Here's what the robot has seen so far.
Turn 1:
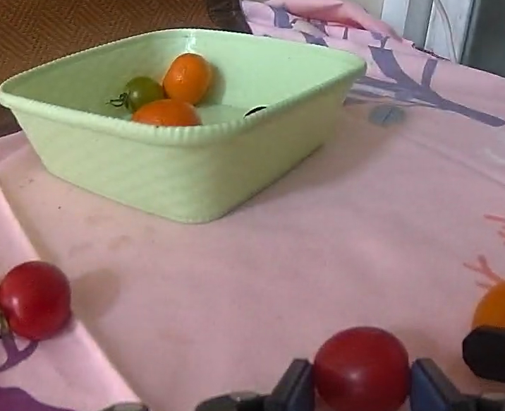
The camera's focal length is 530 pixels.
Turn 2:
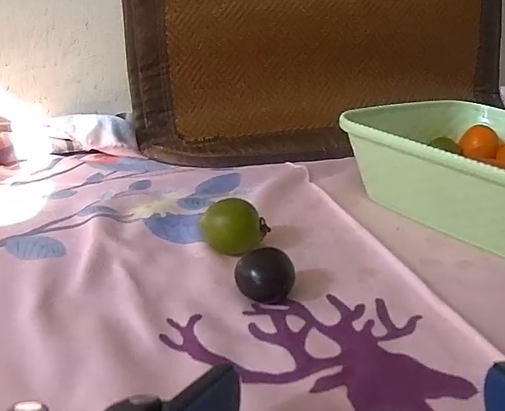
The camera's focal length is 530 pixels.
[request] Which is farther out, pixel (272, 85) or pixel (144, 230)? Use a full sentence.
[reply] Of pixel (272, 85) and pixel (144, 230), the one farther from the camera is pixel (272, 85).
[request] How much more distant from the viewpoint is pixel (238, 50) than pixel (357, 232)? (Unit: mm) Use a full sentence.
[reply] With pixel (357, 232) set to zero depth, pixel (238, 50) sits at 178 mm.
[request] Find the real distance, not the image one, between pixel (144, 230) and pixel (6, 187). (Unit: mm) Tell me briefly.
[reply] The distance from pixel (144, 230) to pixel (6, 187) is 146 mm.
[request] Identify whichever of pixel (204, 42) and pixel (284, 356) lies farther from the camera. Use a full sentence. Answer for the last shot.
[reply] Comparing pixel (284, 356) and pixel (204, 42), the more distant object is pixel (204, 42).
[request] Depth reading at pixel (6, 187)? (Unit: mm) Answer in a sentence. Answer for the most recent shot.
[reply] The distance between the camera and pixel (6, 187) comes out to 363 mm.
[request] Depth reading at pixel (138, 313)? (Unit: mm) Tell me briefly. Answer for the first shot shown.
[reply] Pixel (138, 313) appears at a camera distance of 193 mm.
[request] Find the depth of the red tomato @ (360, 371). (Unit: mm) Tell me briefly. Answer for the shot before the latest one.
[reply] The scene depth at the red tomato @ (360, 371) is 133 mm.
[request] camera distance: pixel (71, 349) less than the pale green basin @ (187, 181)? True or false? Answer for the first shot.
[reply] True
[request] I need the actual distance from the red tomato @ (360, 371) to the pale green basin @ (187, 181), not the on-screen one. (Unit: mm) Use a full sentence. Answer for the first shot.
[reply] The direct distance between the red tomato @ (360, 371) and the pale green basin @ (187, 181) works out to 119 mm.
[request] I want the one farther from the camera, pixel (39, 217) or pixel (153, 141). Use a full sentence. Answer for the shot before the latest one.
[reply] In terms of distance to the camera, between pixel (39, 217) and pixel (153, 141) the larger belongs to pixel (39, 217).
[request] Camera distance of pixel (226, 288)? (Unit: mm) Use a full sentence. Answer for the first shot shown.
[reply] Seen from the camera, pixel (226, 288) lies at a depth of 206 mm.
